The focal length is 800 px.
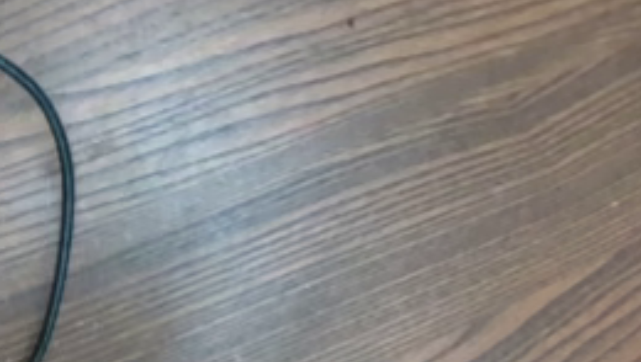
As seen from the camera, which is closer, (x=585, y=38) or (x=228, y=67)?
(x=228, y=67)

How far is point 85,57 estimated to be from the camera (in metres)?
0.338

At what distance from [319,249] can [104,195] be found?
0.094 metres

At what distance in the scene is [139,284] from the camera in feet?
1.095

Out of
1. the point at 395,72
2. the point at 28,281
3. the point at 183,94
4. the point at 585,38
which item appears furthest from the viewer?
the point at 585,38

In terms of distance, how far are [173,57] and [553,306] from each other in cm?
20.9

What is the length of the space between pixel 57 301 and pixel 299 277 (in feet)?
0.330

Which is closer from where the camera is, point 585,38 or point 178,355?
point 178,355

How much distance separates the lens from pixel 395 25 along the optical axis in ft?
1.225

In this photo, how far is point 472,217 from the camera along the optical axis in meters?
0.372

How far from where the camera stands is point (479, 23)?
1.259ft

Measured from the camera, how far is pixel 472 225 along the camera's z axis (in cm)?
37.2

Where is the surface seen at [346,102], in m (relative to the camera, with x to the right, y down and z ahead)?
(0.012, -0.036, 0.363)

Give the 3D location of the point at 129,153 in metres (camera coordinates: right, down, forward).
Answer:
(-0.080, -0.012, 0.339)

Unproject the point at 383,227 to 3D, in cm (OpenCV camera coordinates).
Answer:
(2.8, 2.1, 36.1)

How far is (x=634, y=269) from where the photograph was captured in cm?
39.0

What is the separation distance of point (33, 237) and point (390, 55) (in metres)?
0.176

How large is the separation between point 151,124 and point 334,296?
0.356ft

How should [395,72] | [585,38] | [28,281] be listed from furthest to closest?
1. [585,38]
2. [395,72]
3. [28,281]

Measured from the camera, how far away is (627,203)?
1.288 feet

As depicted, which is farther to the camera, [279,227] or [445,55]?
[445,55]

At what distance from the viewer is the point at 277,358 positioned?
0.344 m

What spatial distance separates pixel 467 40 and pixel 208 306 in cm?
17.3
